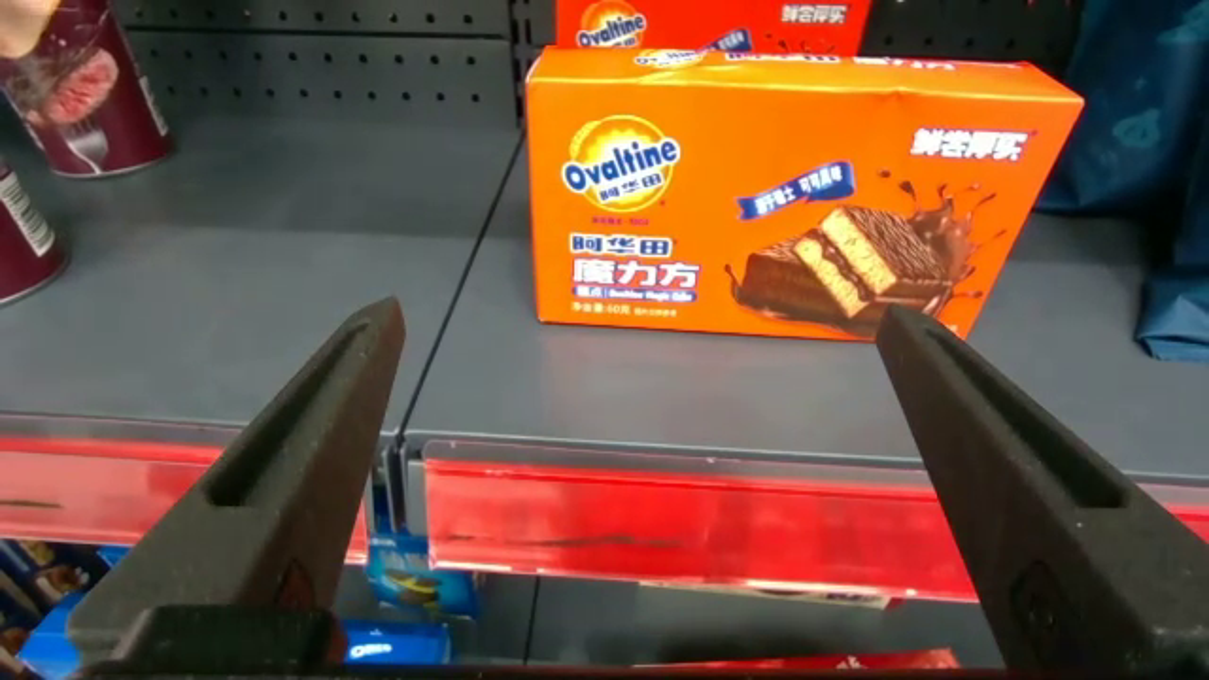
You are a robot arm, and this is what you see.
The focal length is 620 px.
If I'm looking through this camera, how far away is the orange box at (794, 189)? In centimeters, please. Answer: 23.6 cm
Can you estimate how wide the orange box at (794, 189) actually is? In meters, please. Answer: 0.112 m
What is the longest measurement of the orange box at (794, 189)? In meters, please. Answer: 0.188 m
